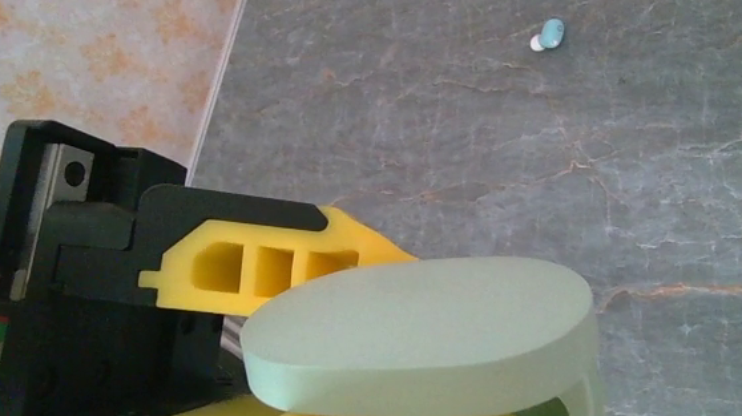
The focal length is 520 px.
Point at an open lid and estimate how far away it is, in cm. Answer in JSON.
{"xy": [424, 336], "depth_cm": 7.6}
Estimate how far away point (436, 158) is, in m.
0.443
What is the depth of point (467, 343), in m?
0.073
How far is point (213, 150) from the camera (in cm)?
62.0
